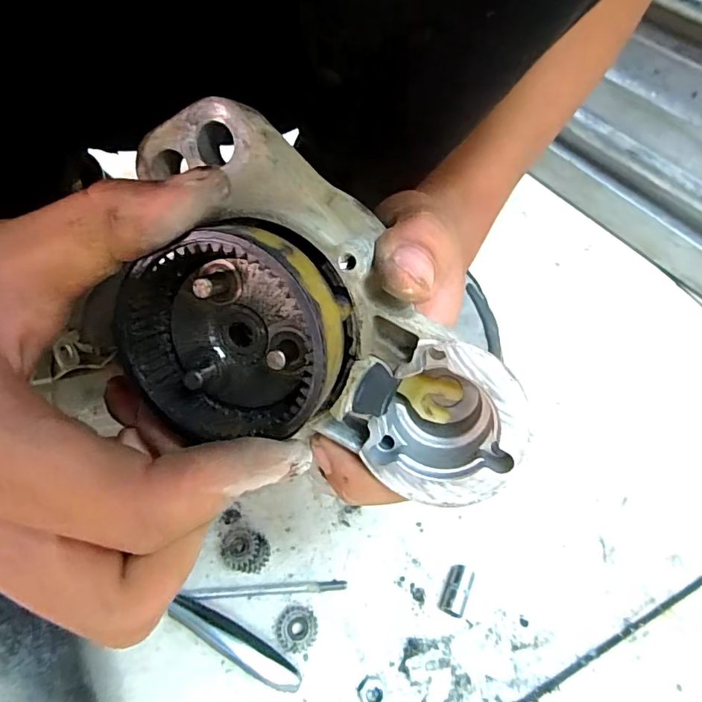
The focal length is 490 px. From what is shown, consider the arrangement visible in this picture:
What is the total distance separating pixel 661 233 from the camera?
0.44 metres

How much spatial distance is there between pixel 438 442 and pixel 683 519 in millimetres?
258

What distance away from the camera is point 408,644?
26.2cm

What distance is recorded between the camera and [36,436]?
0.10 metres

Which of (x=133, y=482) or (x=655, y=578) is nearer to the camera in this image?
(x=133, y=482)

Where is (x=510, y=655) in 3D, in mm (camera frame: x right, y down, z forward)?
(85, 163, 263)

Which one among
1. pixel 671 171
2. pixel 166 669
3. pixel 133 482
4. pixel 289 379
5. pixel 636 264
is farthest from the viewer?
pixel 636 264

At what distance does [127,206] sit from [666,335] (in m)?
0.47

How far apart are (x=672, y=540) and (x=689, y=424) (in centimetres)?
12.9

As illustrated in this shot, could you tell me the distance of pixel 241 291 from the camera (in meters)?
0.13

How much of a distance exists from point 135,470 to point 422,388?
8.4cm

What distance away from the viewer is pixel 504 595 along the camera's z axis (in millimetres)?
280

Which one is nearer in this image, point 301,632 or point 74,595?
point 74,595

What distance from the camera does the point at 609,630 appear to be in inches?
10.70

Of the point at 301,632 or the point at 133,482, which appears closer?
the point at 133,482

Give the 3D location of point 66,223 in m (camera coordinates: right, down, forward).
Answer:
(-0.066, -0.029, 0.113)

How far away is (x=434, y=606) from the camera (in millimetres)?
273

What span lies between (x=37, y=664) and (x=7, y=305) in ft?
0.59

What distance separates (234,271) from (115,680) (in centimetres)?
23.4

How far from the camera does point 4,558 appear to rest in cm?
10.6

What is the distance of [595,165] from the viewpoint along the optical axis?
0.46 m

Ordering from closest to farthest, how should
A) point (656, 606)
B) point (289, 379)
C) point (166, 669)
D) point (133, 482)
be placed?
point (133, 482), point (289, 379), point (166, 669), point (656, 606)

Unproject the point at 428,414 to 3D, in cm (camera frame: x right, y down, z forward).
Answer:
(2.4, 2.0, 15.5)
